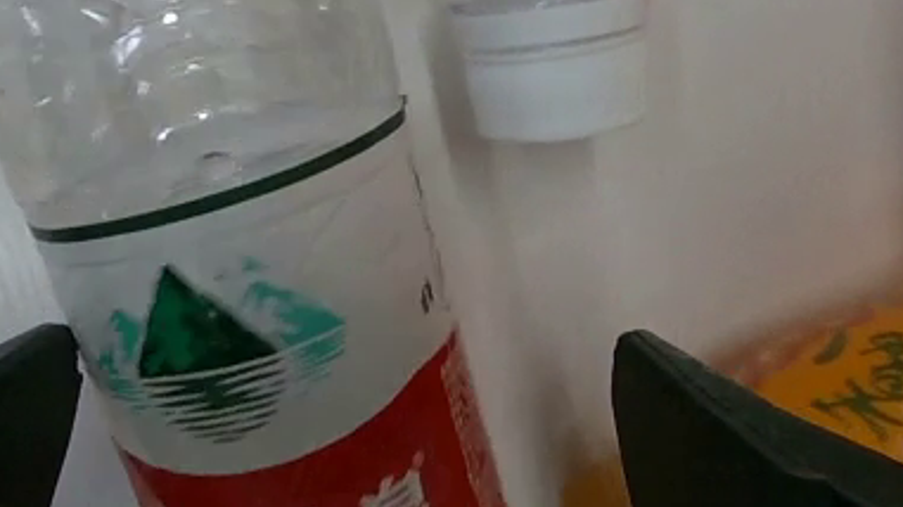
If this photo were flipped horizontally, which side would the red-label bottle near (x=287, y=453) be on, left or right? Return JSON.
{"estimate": "right"}
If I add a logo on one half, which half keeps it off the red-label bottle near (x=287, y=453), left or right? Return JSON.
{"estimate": "right"}
